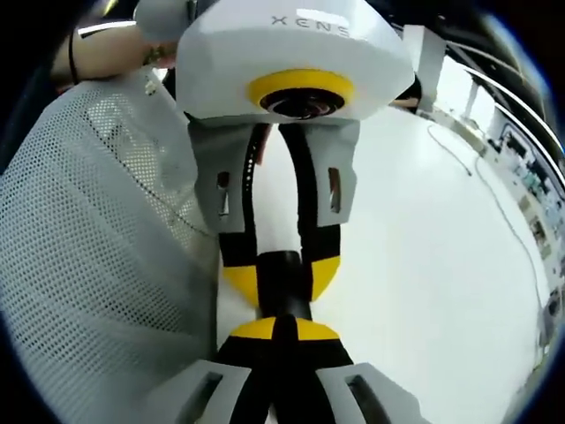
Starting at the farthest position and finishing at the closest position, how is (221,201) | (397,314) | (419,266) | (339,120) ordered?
(419,266)
(397,314)
(221,201)
(339,120)

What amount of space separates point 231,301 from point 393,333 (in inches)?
5.81

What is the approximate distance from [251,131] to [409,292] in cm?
19.4

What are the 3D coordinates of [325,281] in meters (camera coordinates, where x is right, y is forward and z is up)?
(0.031, 0.131, -0.039)

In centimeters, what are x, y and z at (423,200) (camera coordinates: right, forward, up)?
(21.9, 23.0, 4.2)

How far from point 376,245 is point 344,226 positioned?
0.041m

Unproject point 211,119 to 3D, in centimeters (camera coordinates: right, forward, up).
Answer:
(-3.1, 6.7, 4.7)

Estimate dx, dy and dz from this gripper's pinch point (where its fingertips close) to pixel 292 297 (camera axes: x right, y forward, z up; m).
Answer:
(-0.004, 0.012, 0.001)

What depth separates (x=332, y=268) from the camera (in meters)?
0.126

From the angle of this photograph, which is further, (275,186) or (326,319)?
(275,186)

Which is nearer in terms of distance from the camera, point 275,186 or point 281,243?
point 281,243

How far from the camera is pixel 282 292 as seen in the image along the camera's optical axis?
0.141m

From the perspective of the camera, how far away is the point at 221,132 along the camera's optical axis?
0.265ft

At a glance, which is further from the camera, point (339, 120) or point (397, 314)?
point (397, 314)

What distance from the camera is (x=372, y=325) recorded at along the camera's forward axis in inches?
5.26

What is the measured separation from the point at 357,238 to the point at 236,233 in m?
0.133

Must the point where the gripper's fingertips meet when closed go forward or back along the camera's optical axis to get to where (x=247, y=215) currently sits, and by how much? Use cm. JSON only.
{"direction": "back", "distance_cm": 2.1}

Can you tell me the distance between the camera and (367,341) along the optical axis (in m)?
0.125

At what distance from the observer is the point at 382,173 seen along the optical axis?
0.860 feet

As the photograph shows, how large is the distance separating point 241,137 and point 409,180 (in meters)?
0.293

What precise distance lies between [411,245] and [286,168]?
19.4 centimetres

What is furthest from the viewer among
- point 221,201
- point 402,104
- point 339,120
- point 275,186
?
point 402,104

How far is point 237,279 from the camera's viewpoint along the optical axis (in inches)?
4.77

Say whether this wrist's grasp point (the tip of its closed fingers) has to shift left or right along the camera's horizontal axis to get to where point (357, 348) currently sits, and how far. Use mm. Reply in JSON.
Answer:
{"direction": "right", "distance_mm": 50}

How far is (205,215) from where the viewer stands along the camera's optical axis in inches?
3.99

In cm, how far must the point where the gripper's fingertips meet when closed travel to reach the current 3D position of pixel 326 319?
3.4

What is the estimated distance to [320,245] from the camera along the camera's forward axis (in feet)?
0.388
